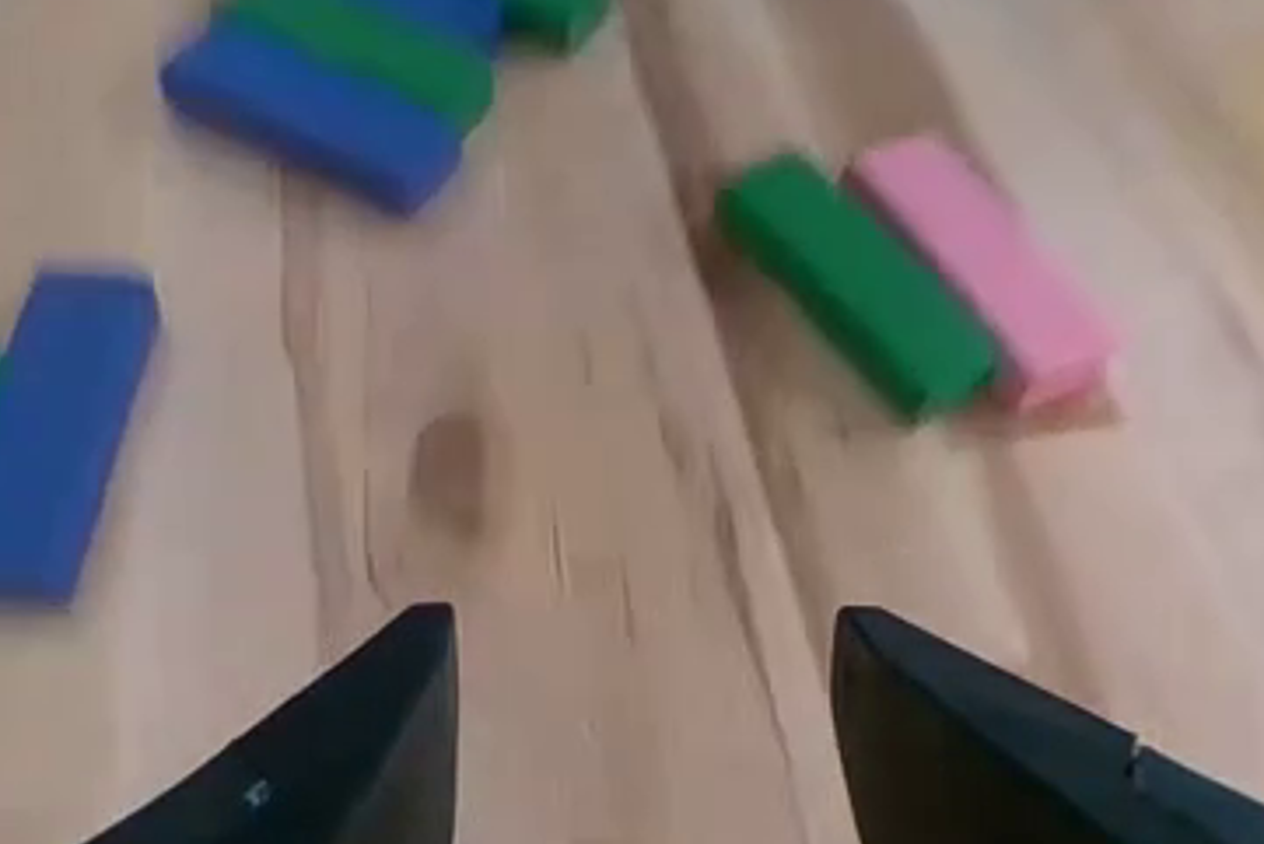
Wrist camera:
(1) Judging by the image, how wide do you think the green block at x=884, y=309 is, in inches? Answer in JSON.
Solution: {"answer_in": 1.1}
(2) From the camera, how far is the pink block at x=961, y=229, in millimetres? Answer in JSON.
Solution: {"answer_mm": 267}
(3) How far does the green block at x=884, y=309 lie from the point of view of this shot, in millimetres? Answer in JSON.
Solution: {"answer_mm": 252}
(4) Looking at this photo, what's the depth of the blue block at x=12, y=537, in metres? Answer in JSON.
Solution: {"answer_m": 0.211}
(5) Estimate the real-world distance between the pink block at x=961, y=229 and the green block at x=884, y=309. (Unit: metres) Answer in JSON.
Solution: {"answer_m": 0.034}
